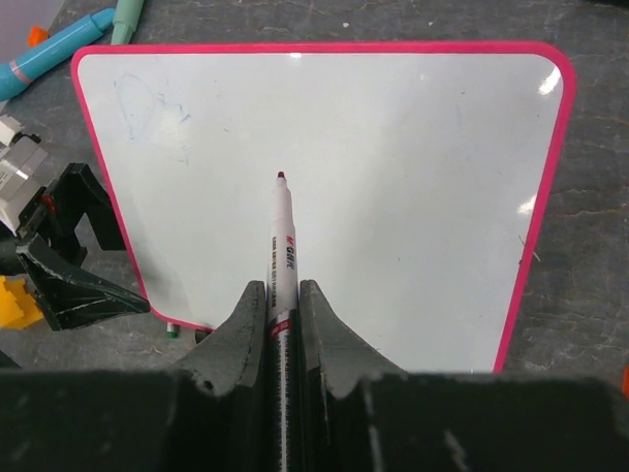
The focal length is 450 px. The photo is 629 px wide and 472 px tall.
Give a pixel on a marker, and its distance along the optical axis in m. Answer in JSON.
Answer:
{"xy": [283, 237], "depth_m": 0.155}

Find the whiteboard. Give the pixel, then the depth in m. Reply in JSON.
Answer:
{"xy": [391, 195], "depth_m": 0.308}

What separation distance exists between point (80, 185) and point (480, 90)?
1.214 ft

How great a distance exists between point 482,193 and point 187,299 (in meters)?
0.30

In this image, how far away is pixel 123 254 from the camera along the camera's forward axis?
0.54 m

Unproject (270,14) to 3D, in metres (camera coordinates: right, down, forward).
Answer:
(-0.057, -0.284, 0.570)

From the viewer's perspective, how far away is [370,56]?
265 mm

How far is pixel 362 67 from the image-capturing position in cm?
26.9

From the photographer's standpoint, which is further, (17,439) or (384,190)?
(384,190)

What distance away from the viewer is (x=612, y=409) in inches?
1.33

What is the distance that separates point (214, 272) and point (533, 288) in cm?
29.2

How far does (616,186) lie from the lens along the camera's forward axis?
1.374ft

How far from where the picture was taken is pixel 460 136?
0.891 feet

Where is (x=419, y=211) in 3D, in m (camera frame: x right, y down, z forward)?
(0.071, -0.017, 0.306)

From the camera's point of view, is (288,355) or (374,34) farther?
(374,34)

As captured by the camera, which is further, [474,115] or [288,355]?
[474,115]

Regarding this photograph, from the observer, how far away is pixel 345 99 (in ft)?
0.93

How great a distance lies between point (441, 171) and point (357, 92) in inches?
2.86

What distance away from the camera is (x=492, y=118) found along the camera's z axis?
0.26 metres
